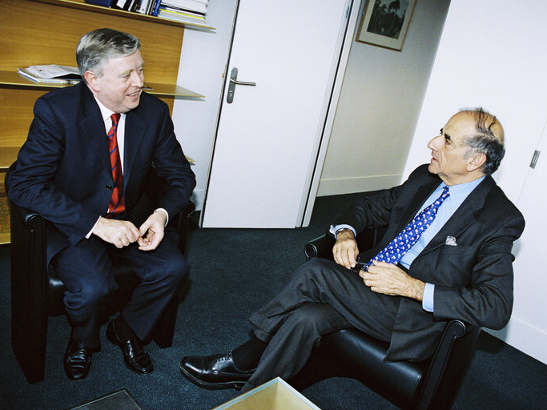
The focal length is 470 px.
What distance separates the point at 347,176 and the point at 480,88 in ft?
7.73

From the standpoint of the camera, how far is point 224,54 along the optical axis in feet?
11.0

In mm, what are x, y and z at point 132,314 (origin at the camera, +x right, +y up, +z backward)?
(-594, -461, -1995)

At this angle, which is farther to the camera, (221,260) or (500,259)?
(221,260)

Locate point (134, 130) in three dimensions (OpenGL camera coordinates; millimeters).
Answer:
(-587, 315, -1991)

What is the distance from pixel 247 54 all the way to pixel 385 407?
2.23 meters

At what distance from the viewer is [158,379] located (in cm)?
196

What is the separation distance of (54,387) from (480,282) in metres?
1.64

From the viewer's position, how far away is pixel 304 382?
78.7 inches

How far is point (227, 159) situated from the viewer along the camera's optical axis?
3321mm

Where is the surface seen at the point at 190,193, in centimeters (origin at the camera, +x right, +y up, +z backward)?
(-38, 5, -213)

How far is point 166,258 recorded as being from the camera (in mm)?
1971

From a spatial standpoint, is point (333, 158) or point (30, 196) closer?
point (30, 196)

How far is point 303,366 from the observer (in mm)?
1829

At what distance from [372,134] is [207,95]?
2104 mm

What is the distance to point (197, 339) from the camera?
88.0 inches

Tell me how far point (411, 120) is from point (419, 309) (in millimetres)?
3892

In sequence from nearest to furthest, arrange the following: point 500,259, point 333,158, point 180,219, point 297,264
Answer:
point 500,259 < point 180,219 < point 297,264 < point 333,158

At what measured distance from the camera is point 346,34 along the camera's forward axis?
135 inches

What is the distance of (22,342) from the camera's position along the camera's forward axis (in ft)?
5.90

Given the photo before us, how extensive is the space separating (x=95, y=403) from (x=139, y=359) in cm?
68

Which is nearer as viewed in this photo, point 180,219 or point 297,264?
point 180,219

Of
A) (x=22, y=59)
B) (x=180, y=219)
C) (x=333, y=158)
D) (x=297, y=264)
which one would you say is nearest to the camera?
(x=180, y=219)
